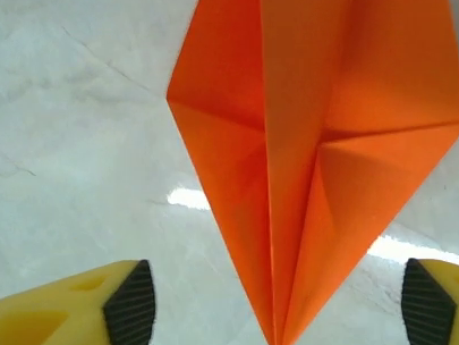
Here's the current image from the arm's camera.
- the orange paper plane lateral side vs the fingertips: right
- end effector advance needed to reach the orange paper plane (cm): 7.0
